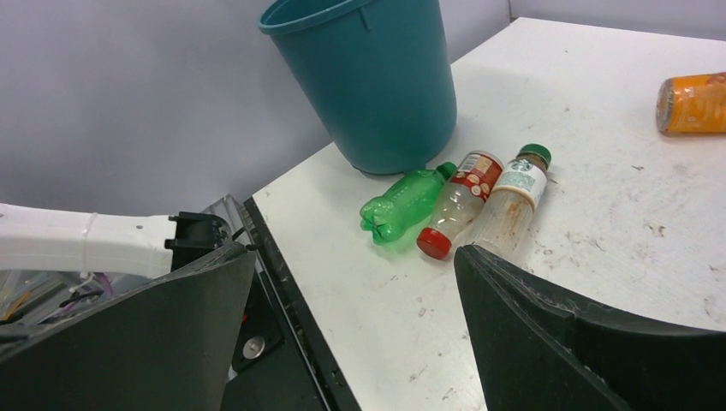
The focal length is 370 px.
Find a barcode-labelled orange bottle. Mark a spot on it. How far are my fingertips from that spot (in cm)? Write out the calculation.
Where the fingertips would meet: pixel (352, 250), depth ≈ 14.9 cm
Barcode-labelled orange bottle: pixel (692, 96), depth ≈ 40.9 cm
Forward = object depth − fingertip depth = 40.9 − 14.9 = 26.0 cm
Right of the fingertips ≈ 37.3 cm
Down from the fingertips ≈ -13.9 cm
Total distance = √(forward² + right² + down²) = √(26.0² + 37.3² + (-13.9)²) = 47.5 cm
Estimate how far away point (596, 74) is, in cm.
58.8
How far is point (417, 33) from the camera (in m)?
0.434
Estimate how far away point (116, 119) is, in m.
0.592
